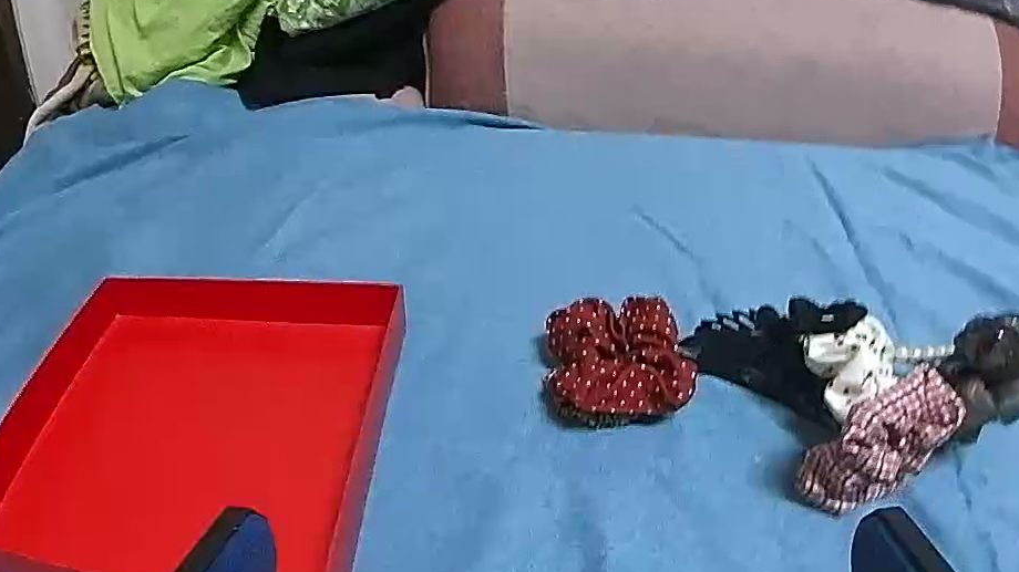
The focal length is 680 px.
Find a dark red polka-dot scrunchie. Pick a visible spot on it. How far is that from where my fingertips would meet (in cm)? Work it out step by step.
Where the fingertips would meet: pixel (565, 493), depth ≈ 13.1 cm
Dark red polka-dot scrunchie: pixel (624, 367), depth ≈ 37.5 cm
Forward = object depth - fingertip depth = 37.5 - 13.1 = 24.4 cm
Right of the fingertips ≈ 3.2 cm
Down from the fingertips ≈ -0.6 cm
Straight-line distance = √(forward² + right² + down²) = √(24.4² + 3.2² + (-0.6)²) = 24.6 cm
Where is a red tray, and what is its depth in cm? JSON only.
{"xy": [174, 403], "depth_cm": 36.9}
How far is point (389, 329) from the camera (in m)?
0.398
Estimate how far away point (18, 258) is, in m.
0.482
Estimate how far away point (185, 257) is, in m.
0.499
